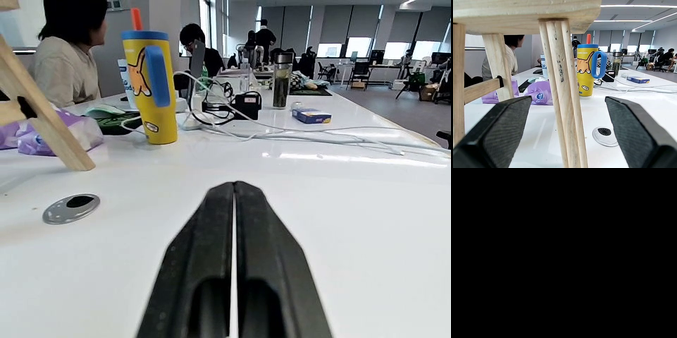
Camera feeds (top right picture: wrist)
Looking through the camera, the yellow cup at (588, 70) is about 0.42 metres away.
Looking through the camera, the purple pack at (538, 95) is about 0.37 metres away.
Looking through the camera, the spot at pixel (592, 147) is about 0.21 metres away.
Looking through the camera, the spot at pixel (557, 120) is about 0.14 metres away.
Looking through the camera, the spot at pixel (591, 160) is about 0.18 metres away.
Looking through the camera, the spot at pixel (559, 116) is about 0.14 metres away.
